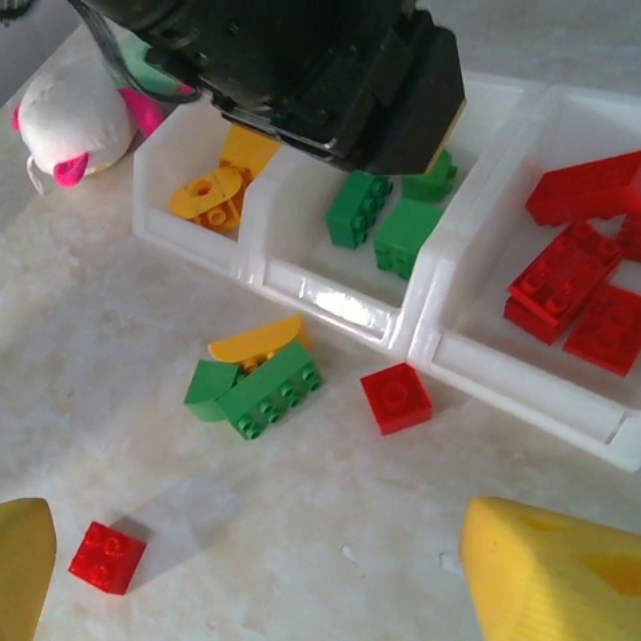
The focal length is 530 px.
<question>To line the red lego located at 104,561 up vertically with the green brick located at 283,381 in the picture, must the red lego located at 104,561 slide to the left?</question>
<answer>no</answer>
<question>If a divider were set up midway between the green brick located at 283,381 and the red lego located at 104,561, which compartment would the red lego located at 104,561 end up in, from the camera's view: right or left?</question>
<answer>left</answer>
